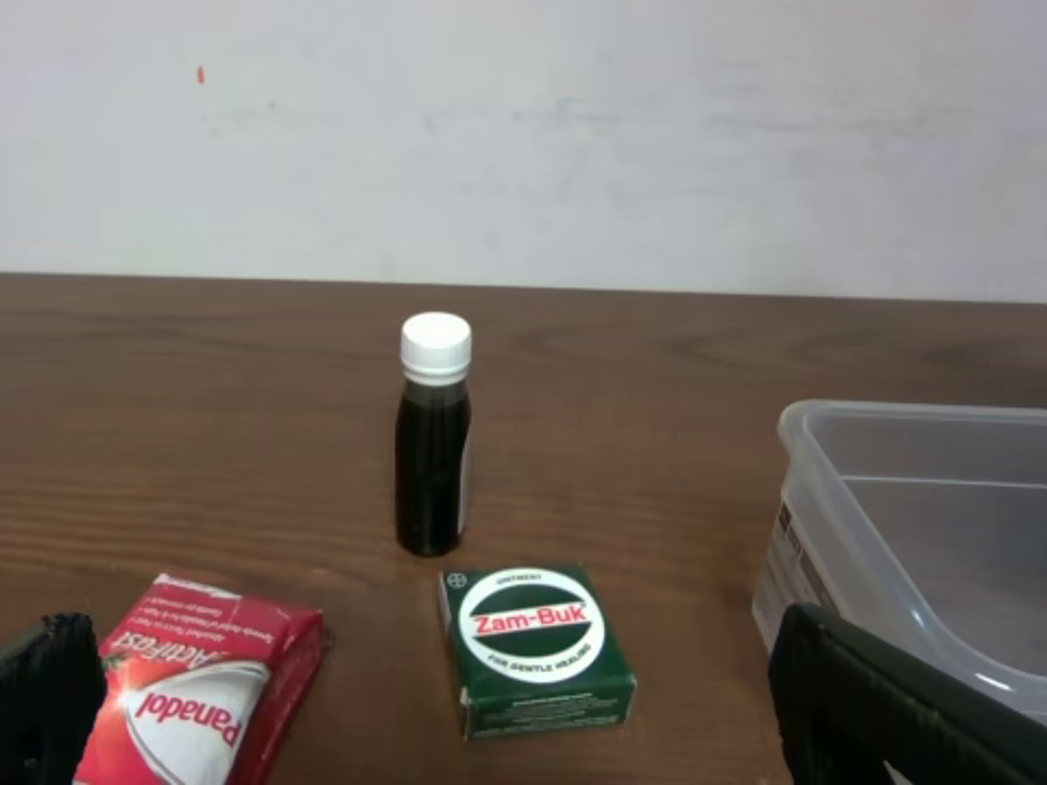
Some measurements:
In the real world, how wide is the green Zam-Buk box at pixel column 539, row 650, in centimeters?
6.4 centimeters
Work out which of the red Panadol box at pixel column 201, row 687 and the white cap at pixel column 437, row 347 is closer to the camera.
the red Panadol box
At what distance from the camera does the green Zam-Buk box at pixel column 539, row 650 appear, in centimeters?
26.6 centimeters
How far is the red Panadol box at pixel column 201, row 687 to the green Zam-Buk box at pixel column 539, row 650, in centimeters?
12.2 centimeters
